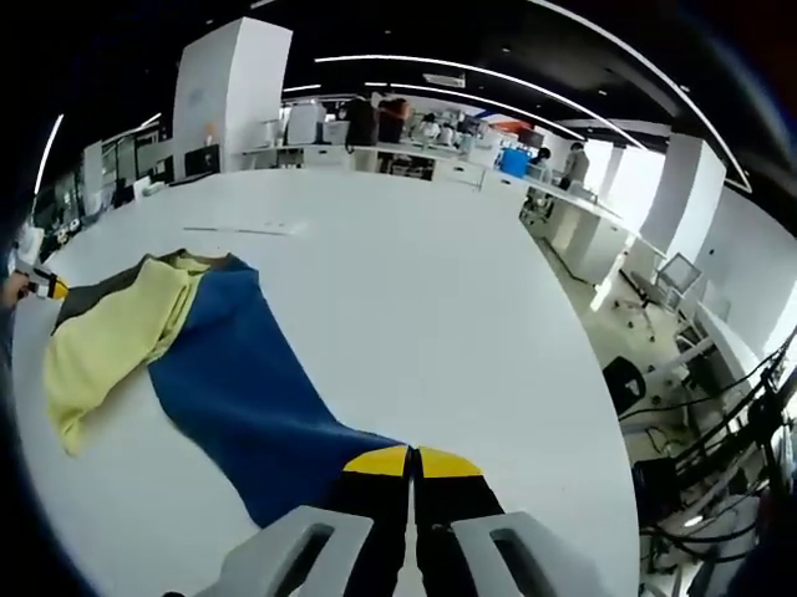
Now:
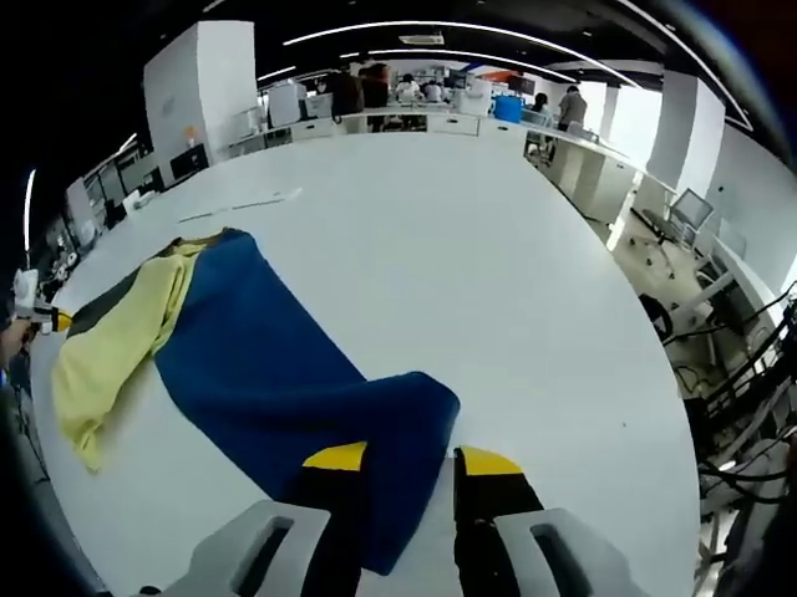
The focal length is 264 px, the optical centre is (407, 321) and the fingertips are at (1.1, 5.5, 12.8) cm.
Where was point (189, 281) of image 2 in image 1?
[191, 303]
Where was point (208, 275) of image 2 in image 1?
[209, 301]
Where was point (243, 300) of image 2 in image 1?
[239, 332]
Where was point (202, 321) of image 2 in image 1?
[198, 343]
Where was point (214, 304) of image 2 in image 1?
[212, 330]
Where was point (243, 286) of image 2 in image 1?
[240, 319]
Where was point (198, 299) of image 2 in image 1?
[197, 322]
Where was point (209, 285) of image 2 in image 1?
[209, 311]
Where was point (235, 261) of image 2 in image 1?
[237, 293]
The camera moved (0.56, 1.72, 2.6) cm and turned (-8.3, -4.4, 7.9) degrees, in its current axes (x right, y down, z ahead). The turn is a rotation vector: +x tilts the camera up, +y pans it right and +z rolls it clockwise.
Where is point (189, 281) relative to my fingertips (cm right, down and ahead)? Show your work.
In image 1: (191, 303)
Lens distortion: too large to triangulate
Depth by eye ~ 18.9 cm
Right of the camera ~ -21.2 cm
Down from the camera ~ -3.9 cm
Offset = (right, down, depth) - fingertips = (-21.2, -3.9, 18.9) - (1.1, 5.5, 12.8) = (-22.3, -9.4, 6.1) cm
Between the fingers? no
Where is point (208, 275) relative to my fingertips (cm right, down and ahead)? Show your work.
In image 1: (209, 301)
Lens distortion: too large to triangulate
Depth by eye ~ 19.6 cm
Right of the camera ~ -19.0 cm
Down from the camera ~ -4.4 cm
Offset = (right, down, depth) - fingertips = (-19.0, -4.4, 19.6) - (1.1, 5.5, 12.8) = (-20.1, -9.9, 6.8) cm
Between the fingers? no
